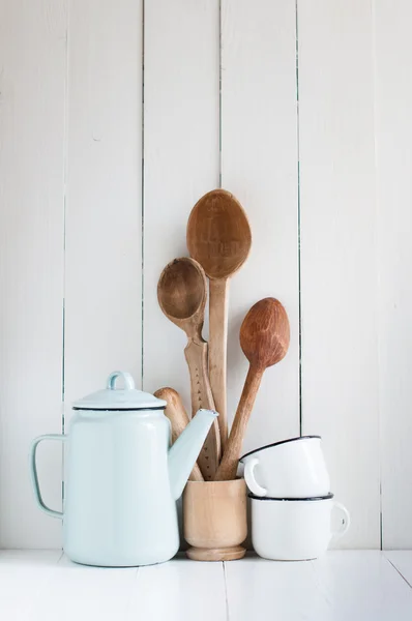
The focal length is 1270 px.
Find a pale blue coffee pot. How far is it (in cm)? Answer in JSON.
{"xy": [123, 477], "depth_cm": 142.9}
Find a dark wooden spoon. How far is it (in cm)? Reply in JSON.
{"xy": [219, 264], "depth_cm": 156.3}
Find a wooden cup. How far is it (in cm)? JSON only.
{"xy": [215, 520], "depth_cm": 146.7}
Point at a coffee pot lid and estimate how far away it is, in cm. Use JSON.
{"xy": [119, 396], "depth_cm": 144.4}
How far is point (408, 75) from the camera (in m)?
1.602
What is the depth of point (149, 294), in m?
1.573
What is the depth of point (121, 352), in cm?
156.9
